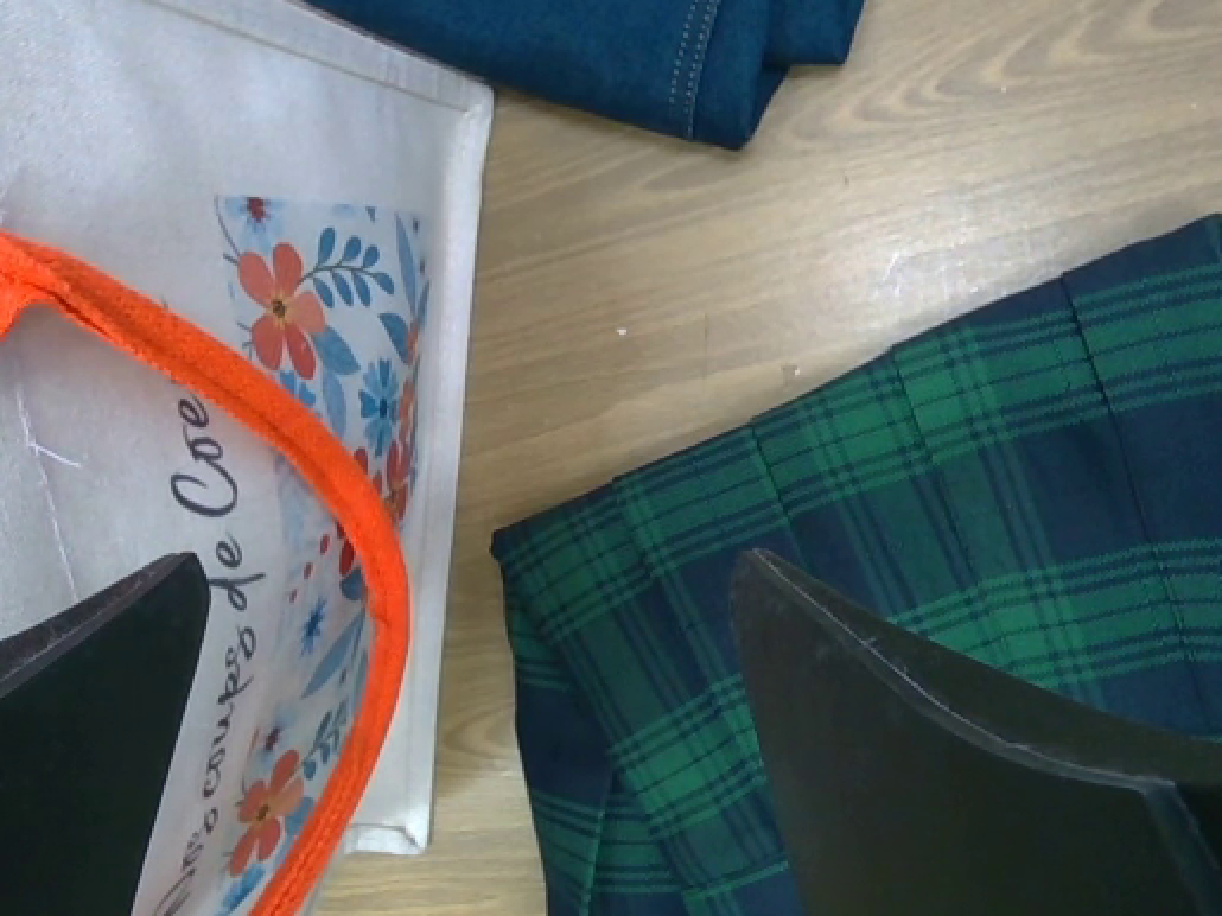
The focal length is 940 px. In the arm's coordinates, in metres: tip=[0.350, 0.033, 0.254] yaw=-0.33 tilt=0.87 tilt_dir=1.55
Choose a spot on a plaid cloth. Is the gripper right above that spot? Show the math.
Plaid cloth: at (1023, 482)
Going straight down, the gripper lands at: (678, 469)
Offset right in the image ≈ 0.116 m
Offset up in the image ≈ -0.002 m
Image right, in the arm's axes = (cos(yaw), sin(yaw)) = (cos(-0.33), sin(-0.33)) = (0.946, -0.324)
Image up, in the arm's axes = (-sin(yaw), cos(yaw)) = (0.324, 0.946)
Move = offset right · image right + offset up · image up = 0.116 · (0.946, -0.324) + (-0.002) · (0.324, 0.946) = (0.109, -0.039) m
Target = tip + move = (0.350, 0.033) + (0.109, -0.039) = (0.459, -0.006) m
Length of the move = √(0.109² + (-0.039)²) = 0.116 m
Lined up (within 0.02 m)? 0.116 ≥ 0.02, so no
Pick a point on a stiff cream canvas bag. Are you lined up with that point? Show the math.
Stiff cream canvas bag: at (169, 210)
Going straight down, the gripper lands at: (678, 469)
Offset right in the image ≈ -0.096 m
Offset up in the image ≈ 0.075 m
Image right, in the arm's axes = (cos(yaw), sin(yaw)) = (cos(-0.33), sin(-0.33)) = (0.946, -0.324)
Image up, in the arm's axes = (-sin(yaw), cos(yaw)) = (0.324, 0.946)
Move = offset right · image right + offset up · image up = -0.096 · (0.946, -0.324) + 0.075 · (0.324, 0.946) = (-0.067, 0.102) m
Target = tip + move = (0.350, 0.033) + (-0.067, 0.102) = (0.283, 0.135) m
Length of the move = √((-0.067)² + 0.102²) = 0.122 m
Lined up (within 0.02 m)? 0.122 ≥ 0.02, so no
